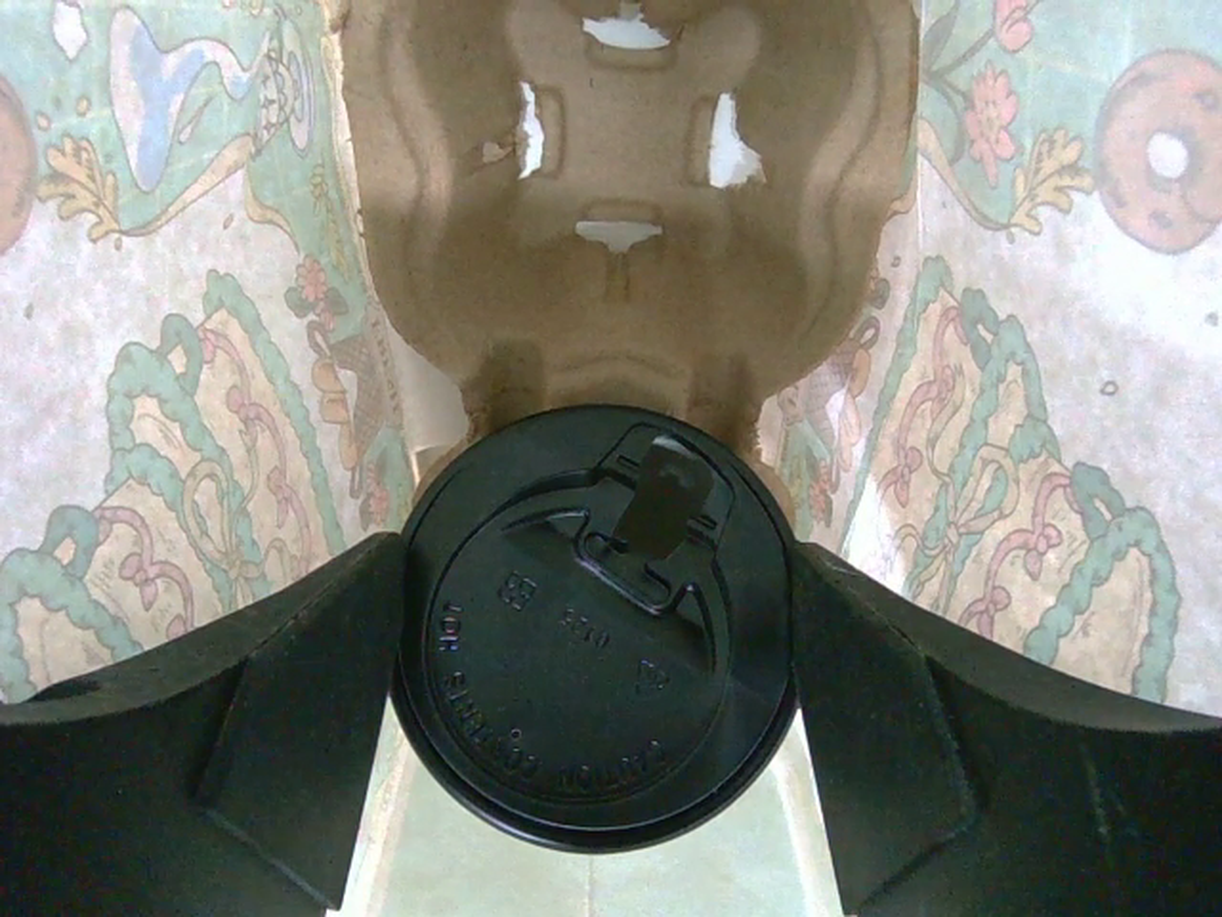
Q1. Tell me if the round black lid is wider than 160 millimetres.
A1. No.

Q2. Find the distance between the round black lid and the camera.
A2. ~132 millimetres.

